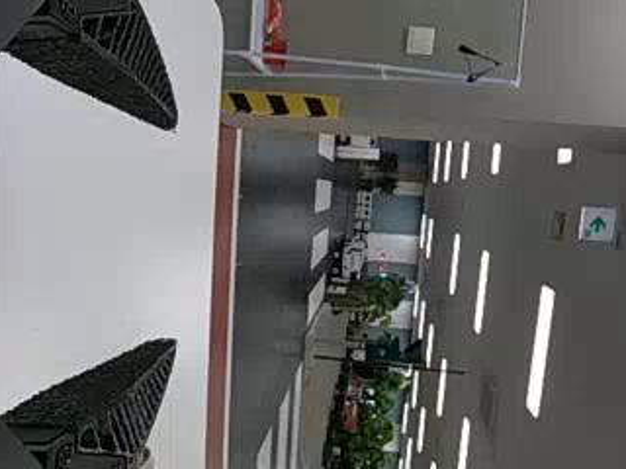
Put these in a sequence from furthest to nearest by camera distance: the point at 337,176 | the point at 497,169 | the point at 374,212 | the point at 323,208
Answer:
1. the point at 374,212
2. the point at 337,176
3. the point at 323,208
4. the point at 497,169

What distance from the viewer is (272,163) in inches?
170.17

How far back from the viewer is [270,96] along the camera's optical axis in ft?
6.841

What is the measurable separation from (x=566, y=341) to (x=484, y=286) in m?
2.814

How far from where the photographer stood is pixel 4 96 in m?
0.286

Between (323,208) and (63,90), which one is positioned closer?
(63,90)

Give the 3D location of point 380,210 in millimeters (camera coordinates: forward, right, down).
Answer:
(11747, 1909, -685)

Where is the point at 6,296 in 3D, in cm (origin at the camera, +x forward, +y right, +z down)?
(29.7, -20.4, 4.1)

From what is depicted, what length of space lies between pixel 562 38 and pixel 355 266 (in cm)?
808.5

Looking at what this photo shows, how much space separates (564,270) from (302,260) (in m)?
3.460

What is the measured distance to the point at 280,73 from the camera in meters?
1.957

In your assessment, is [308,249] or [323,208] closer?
[308,249]

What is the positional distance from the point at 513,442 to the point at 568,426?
1353mm

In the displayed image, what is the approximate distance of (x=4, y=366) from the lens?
0.298 meters

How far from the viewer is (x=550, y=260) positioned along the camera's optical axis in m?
3.903

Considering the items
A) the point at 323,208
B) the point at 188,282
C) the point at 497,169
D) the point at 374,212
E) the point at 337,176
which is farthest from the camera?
the point at 374,212

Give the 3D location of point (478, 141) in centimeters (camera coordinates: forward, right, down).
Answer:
(258.3, 104.1, -58.5)

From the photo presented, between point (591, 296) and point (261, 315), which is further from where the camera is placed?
point (261, 315)

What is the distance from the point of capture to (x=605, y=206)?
9.692 ft

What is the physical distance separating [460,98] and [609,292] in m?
1.975

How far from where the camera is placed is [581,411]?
3.063 metres

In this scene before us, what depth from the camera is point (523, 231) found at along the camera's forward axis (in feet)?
15.514

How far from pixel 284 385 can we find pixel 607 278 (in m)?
3.984
